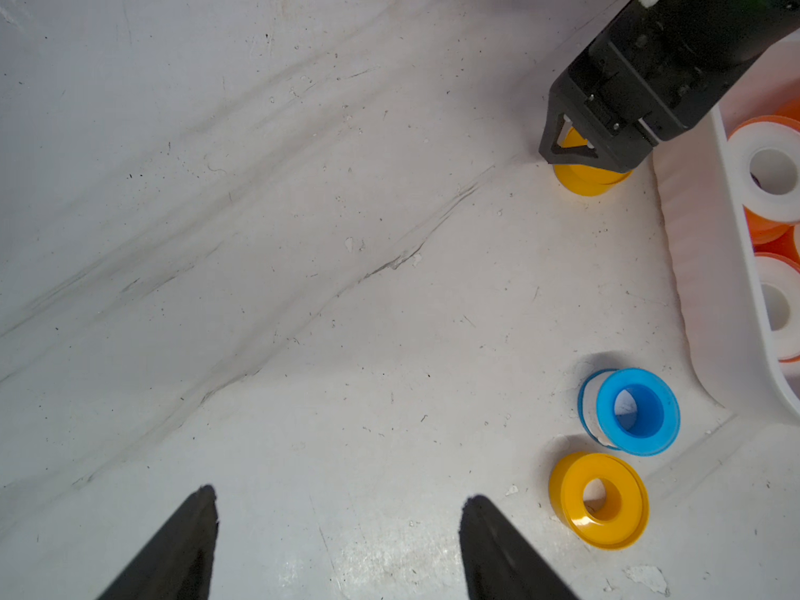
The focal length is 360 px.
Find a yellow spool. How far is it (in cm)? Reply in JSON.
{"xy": [611, 528], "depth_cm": 23.2}
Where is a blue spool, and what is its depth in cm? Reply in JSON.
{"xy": [643, 435], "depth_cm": 23.9}
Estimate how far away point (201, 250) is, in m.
0.294
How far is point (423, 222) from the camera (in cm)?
29.1
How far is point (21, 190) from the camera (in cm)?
30.9
